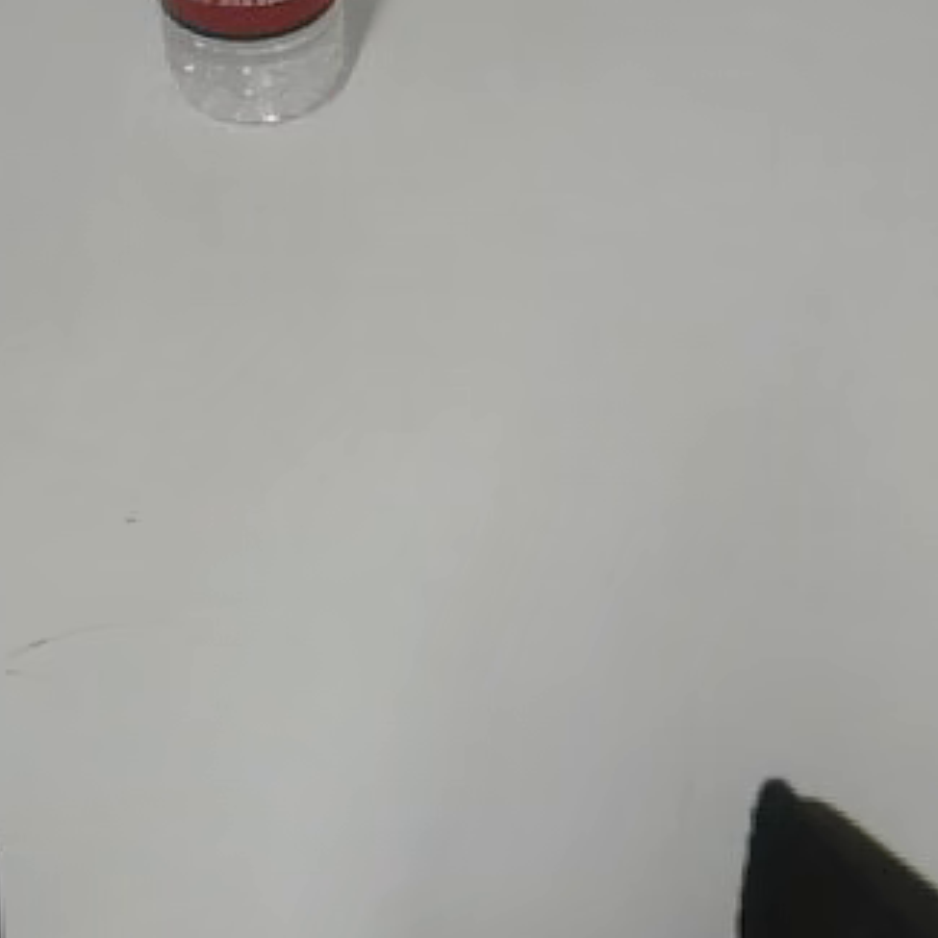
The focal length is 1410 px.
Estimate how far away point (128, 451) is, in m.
0.424
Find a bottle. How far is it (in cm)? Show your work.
Pixel: (249, 15)
Edge pixels: (165, 37), (344, 37)
Size in the image = 344 - 165 = 179 px
True size ~ 6.2 cm
Depth = focal length * true size / size in the image = 1410 * 6.2 / 179 = 48.8 cm
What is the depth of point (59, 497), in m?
0.415
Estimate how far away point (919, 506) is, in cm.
40.4
